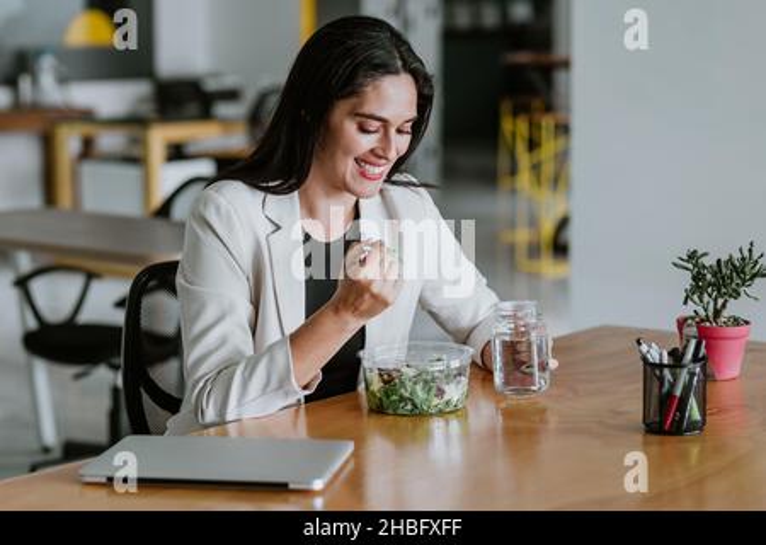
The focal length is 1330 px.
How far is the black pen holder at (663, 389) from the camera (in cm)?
187.9
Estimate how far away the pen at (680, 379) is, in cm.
187.2
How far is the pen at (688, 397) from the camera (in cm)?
187.1
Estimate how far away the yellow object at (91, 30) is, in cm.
859.4
